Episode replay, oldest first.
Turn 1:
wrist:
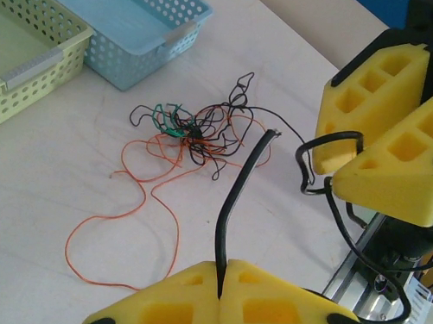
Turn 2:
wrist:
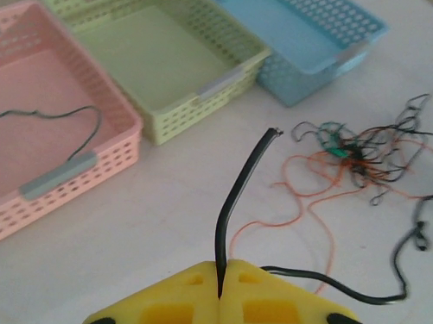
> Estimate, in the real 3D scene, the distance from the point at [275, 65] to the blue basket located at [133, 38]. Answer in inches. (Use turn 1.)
11.2 in.
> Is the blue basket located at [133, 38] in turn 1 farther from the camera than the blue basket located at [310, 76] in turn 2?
Yes.
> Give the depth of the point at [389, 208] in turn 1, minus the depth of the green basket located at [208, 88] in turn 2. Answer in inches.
-11.6 in.
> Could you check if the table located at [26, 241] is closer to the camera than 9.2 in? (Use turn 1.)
No.
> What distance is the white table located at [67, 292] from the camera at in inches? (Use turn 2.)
14.2 in.
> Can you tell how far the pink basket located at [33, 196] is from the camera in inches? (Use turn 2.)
13.3 in.
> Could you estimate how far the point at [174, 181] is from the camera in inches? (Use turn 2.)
17.4 in.
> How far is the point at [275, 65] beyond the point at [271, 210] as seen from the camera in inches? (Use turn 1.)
8.0 in.
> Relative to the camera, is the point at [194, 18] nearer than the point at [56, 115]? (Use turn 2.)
No.
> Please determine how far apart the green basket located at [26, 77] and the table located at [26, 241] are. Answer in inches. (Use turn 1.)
7.0 in.
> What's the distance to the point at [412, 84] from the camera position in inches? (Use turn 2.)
23.3 in.
